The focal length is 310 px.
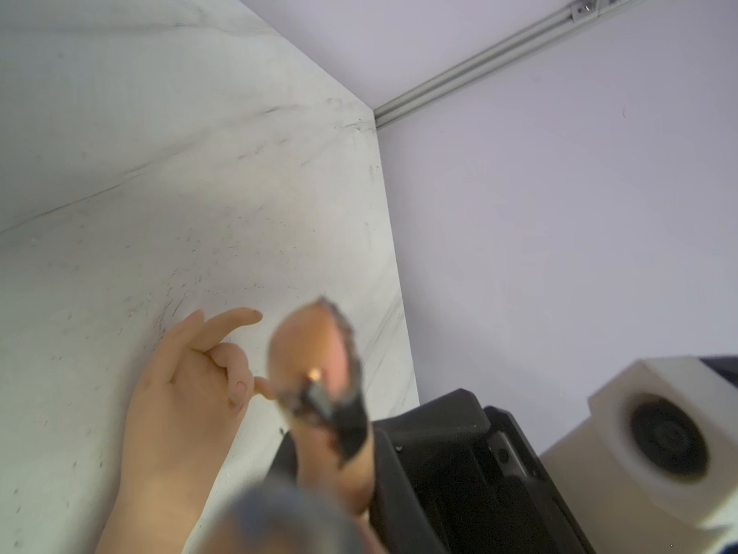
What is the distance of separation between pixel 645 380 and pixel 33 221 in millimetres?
301

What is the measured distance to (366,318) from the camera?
491 millimetres

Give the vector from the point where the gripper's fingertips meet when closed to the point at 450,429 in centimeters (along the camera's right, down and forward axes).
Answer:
(4.5, 1.4, 4.7)

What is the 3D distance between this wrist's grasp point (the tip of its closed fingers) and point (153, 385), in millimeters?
159

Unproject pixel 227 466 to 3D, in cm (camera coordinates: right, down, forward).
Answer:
(-12.2, 15.2, 25.6)

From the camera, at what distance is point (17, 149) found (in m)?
0.165

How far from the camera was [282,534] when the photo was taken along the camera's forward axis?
0.061m

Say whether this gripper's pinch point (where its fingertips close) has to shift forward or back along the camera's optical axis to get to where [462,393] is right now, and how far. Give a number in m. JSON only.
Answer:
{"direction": "forward", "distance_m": 0.066}

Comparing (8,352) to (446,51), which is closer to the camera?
(8,352)

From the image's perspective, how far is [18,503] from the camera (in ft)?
0.487

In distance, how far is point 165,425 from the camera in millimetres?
187

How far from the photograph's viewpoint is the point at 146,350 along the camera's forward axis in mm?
213

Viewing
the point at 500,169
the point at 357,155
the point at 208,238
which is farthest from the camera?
the point at 500,169

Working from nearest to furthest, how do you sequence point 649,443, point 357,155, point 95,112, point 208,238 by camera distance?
point 649,443, point 95,112, point 208,238, point 357,155

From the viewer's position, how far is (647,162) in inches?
20.20

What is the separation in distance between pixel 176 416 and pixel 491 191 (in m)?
0.598

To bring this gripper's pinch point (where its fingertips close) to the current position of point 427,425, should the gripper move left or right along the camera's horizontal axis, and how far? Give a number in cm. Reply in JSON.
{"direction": "right", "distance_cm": 3.4}

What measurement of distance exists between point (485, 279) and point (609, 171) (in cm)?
24.3

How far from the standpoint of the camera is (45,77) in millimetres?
180

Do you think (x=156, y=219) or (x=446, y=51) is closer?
(x=156, y=219)

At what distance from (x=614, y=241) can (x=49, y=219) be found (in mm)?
690

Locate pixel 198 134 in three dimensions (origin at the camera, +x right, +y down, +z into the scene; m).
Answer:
(-0.161, -0.125, 0.275)

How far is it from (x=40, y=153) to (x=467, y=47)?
0.621m

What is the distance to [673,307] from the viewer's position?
0.511 m

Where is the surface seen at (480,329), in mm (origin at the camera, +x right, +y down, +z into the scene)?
(213, 96, 631)

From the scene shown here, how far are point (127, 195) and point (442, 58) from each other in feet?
1.869

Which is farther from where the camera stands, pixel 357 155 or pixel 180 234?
pixel 357 155
